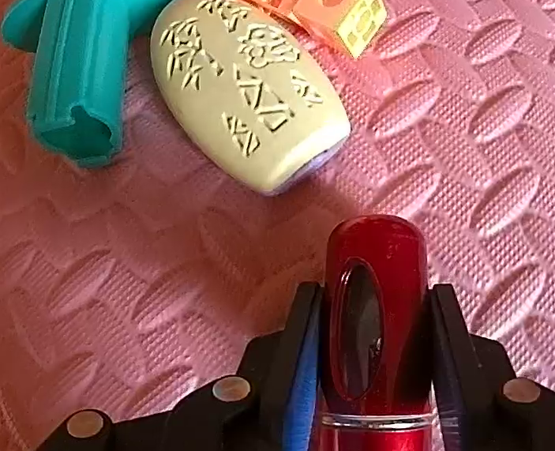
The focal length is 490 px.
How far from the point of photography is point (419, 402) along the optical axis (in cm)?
10.1

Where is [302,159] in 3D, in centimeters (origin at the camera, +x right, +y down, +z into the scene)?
(0.7, -1.7, 12.7)

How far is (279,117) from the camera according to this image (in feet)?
0.406

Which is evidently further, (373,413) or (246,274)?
(246,274)

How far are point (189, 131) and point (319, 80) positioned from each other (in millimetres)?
39

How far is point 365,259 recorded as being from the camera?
0.363 feet

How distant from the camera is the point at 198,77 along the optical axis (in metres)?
0.130

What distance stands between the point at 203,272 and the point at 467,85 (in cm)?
10.4

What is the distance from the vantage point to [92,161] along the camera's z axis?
0.503 ft

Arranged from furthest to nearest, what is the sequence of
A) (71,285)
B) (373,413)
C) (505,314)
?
(71,285), (505,314), (373,413)

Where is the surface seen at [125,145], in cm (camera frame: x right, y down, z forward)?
(-5.2, -2.5, 15.8)

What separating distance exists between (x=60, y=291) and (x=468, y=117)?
0.143 meters

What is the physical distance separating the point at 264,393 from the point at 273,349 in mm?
15

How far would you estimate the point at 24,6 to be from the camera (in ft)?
0.476

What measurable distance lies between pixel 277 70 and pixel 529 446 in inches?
4.24

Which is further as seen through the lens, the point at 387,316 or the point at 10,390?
the point at 10,390

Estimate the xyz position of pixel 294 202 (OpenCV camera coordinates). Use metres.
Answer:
(0.005, -0.007, 0.144)

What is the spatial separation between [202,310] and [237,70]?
0.067 metres

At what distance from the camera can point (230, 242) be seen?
0.143 m

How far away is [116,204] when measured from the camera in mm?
152

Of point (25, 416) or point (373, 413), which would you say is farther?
point (25, 416)

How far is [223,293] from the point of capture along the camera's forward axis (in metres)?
0.139

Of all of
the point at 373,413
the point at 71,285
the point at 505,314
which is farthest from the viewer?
the point at 71,285
